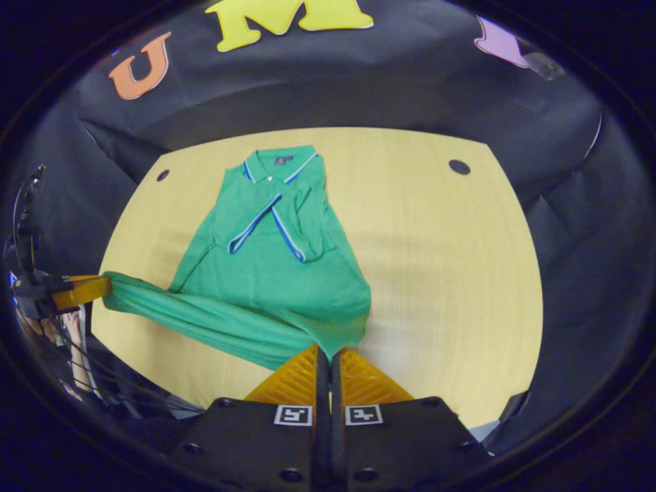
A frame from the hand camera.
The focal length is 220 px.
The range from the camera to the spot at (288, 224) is 37.4cm.
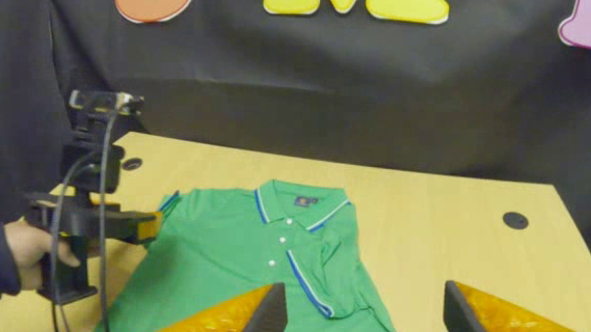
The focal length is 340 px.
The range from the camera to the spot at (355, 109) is 65.3cm.
